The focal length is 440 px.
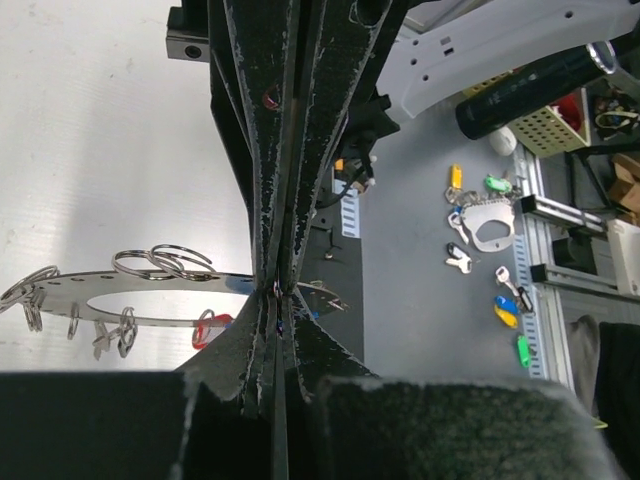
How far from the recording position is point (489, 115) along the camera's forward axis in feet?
2.35

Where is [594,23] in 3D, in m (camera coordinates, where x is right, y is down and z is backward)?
(0.209, -0.165, -0.348)

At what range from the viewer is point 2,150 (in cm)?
34.5

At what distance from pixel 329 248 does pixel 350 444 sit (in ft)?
1.61

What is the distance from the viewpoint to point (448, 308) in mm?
624

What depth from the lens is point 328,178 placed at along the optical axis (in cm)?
54.4

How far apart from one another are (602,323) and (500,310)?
477mm

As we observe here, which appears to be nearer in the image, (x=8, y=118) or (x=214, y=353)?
(x=214, y=353)

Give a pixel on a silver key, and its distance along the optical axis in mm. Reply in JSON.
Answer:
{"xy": [101, 340], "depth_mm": 350}

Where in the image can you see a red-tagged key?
[210, 329]

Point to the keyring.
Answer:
[60,295]

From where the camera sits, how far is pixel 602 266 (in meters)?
0.91

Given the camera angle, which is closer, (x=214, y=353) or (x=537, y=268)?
(x=214, y=353)

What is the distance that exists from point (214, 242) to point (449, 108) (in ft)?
1.65

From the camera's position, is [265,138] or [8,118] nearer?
[265,138]

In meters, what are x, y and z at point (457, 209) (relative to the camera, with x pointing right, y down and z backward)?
(0.210, -0.047, -0.690)

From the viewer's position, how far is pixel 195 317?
1.334 feet

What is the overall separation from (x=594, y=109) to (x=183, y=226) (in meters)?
4.01

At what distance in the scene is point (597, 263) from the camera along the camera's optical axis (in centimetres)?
90.4

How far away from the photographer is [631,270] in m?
0.90
